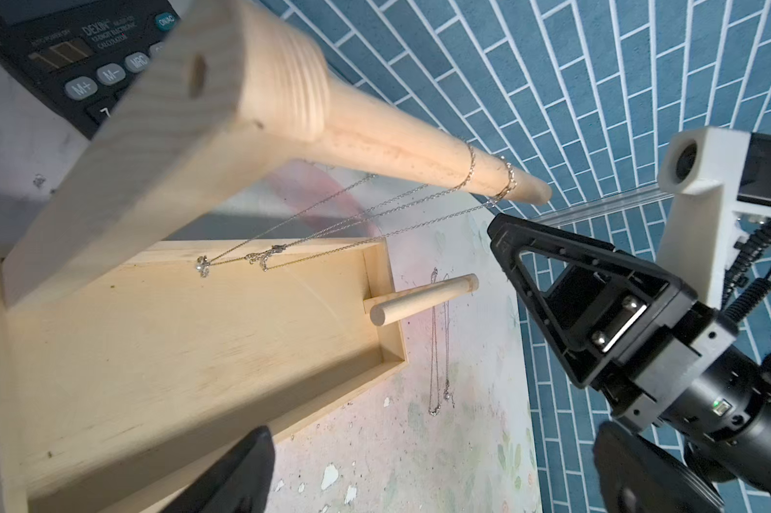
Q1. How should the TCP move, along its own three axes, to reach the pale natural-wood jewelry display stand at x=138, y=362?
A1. left: 0.197m, down: 0.076m, forward: 0.098m

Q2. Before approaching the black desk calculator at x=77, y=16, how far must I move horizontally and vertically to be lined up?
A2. left: 0.228m, up: 0.115m

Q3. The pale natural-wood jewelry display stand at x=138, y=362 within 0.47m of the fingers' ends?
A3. yep

